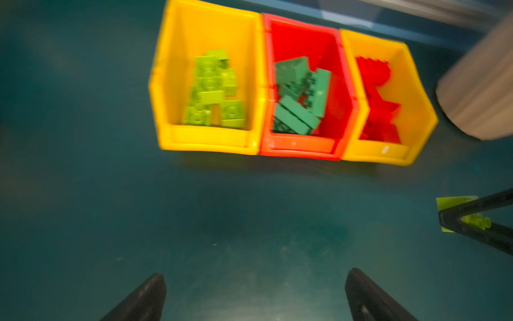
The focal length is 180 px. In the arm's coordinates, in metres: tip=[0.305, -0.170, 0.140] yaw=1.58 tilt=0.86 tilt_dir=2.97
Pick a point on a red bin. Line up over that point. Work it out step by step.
Red bin: pixel (302, 144)
Spot straight below the gripper: (232, 252)
Gap right in the picture: about 0.085 m
Gap up in the picture: about 0.124 m
Picture right, in the arm's axes = (cos(yaw), sin(yaw)) = (cos(1.58), sin(1.58)) = (-0.009, 1.000)
Picture up, in the arm's axes = (-sin(yaw), cos(yaw)) = (-1.000, -0.009)
Move = gap right * picture right + gap up * picture up = 0.085 * (-0.009, 1.000) + 0.124 * (-1.000, -0.009) = (-0.125, 0.084) m
Goal = tip + move = (0.305, -0.170) + (-0.125, 0.084) = (0.180, -0.086) m
Length of the move = sqrt((-0.125)^2 + 0.084^2) = 0.151 m
Already lined up (within 0.02 m)? 0.151 >= 0.02, so no
